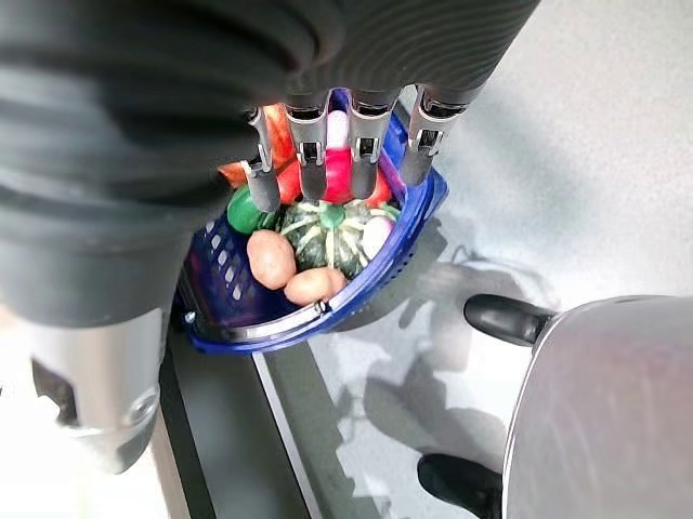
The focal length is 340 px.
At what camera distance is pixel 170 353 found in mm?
349

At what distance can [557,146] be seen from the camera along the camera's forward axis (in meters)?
0.63

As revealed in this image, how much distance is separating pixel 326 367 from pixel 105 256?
0.74m

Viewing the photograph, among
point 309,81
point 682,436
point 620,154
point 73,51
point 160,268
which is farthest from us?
point 620,154

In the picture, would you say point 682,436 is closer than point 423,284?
Yes

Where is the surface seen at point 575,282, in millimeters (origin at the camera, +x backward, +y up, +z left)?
(-594, -12, -426)

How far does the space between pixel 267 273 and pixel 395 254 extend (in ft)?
0.81

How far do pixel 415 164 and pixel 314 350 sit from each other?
0.65 meters

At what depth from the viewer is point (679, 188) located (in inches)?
22.16

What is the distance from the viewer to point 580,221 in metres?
0.60

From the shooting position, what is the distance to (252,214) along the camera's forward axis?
1.790 feet

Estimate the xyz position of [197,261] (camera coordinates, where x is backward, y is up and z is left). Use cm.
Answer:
(-46.7, 2.0, 18.0)

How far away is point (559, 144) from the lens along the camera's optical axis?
0.63 metres

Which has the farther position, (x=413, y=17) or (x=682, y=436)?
(x=682, y=436)

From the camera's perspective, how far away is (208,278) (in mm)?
471

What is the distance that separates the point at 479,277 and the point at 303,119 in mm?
602

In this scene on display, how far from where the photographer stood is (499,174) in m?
0.66

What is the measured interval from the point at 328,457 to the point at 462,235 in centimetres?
54.8

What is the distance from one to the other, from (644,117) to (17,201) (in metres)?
0.84

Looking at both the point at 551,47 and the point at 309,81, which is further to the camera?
the point at 551,47

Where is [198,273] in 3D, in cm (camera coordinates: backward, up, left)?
(-45.5, 0.4, 17.4)

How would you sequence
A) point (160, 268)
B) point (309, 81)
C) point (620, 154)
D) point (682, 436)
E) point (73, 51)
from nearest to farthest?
point (73, 51), point (160, 268), point (309, 81), point (682, 436), point (620, 154)

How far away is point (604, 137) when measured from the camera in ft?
1.98
